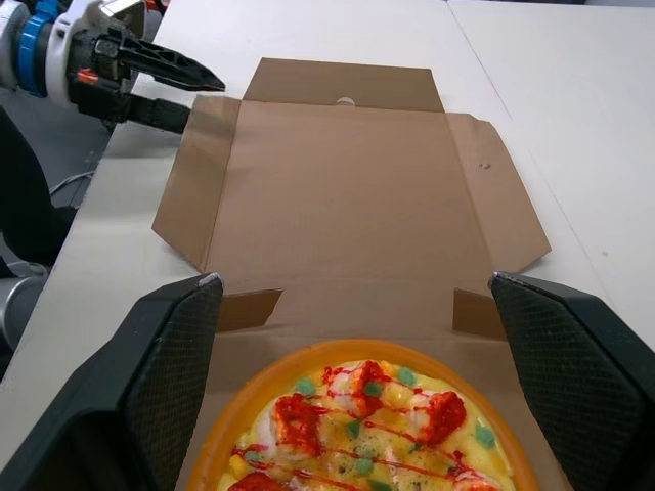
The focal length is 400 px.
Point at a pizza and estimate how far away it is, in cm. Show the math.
Location: (362, 425)
Edge pixels: (251, 425), (489, 425)
Apparent span = 489 − 251 = 238 px
True span ≈ 12.6 cm
Distance = focal length × true span ÷ apparent span = 400 × 12.6 ÷ 238 = 21.2 cm
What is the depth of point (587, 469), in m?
0.067
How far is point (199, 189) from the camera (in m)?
0.311
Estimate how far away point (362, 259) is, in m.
0.289
